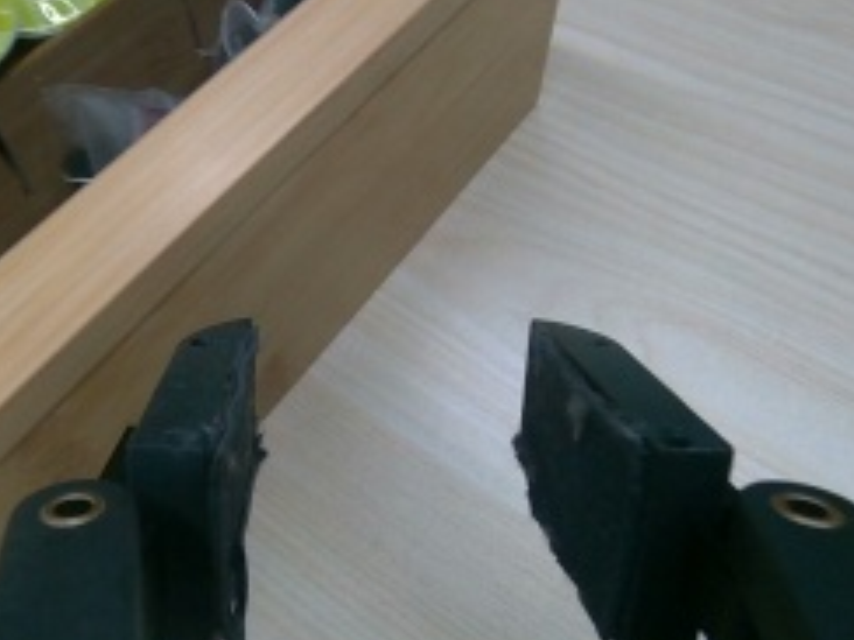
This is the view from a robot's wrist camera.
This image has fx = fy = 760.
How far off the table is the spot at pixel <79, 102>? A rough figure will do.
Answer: 63 mm
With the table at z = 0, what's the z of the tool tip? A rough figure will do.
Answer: 93 mm
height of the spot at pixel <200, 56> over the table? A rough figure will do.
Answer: 45 mm
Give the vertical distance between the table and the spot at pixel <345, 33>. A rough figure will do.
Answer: 86 mm
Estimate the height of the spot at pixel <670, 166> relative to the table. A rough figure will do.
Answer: 0 mm
